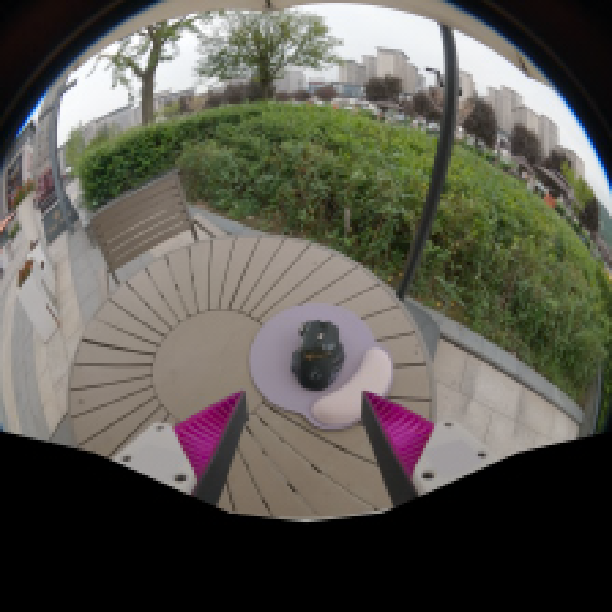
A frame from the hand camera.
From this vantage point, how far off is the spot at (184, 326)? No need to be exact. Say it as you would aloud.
forty-five centimetres
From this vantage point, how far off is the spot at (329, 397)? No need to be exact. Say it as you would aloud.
thirty-five centimetres
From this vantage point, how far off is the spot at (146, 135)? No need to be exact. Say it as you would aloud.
one hundred ninety-four centimetres
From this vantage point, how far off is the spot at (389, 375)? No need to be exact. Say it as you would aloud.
thirty-seven centimetres
